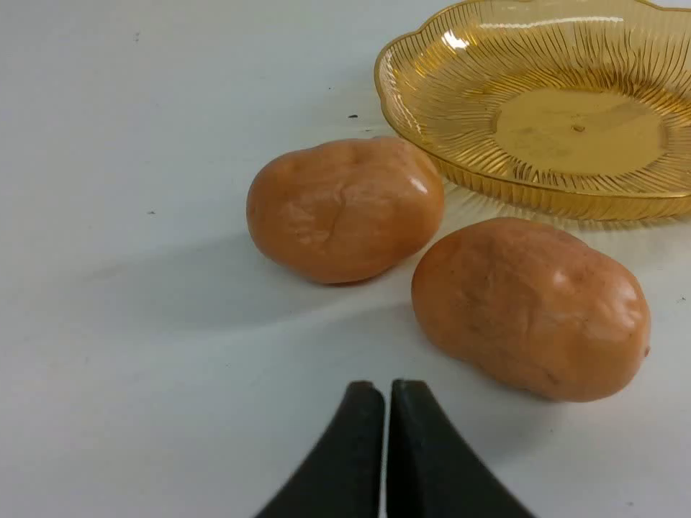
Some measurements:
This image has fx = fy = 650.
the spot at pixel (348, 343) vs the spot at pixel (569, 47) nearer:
the spot at pixel (348, 343)
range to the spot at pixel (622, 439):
238 millimeters
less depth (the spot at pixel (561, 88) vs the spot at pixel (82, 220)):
the spot at pixel (82, 220)
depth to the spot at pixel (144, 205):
357 millimeters
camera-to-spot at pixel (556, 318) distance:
217 millimeters
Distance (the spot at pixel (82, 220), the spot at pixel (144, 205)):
32 millimeters
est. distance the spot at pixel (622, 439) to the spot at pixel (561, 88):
270 millimeters
